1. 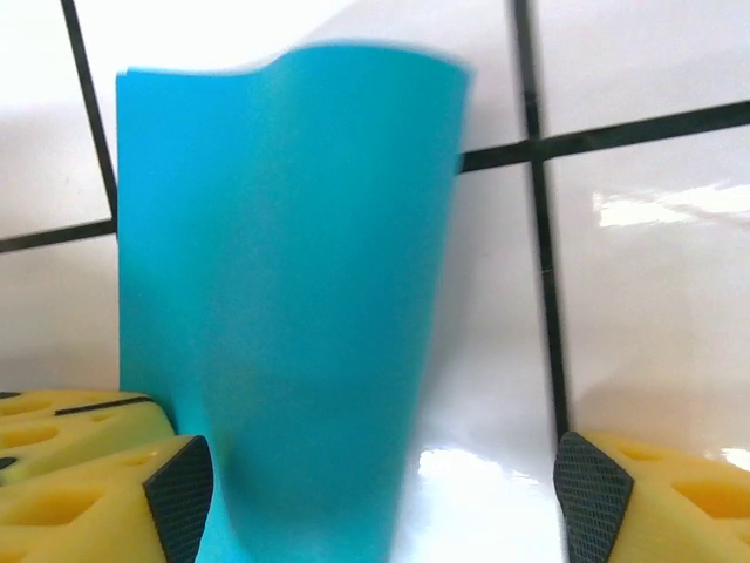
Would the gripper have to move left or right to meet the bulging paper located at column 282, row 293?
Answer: Left.
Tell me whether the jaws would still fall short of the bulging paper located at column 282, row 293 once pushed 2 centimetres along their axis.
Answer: No.
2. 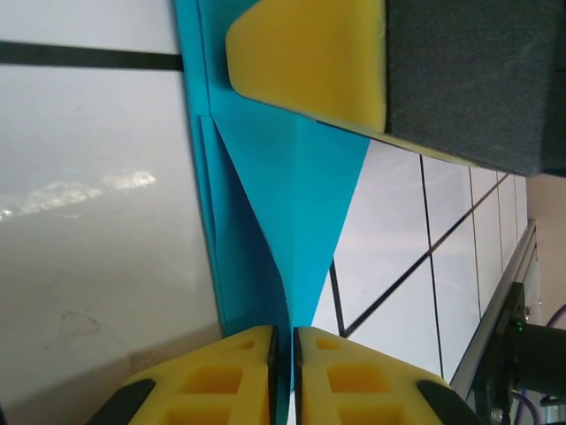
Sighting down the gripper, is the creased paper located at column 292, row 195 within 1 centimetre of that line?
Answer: No.
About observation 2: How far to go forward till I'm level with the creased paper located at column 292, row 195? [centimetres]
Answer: 3.2 centimetres.
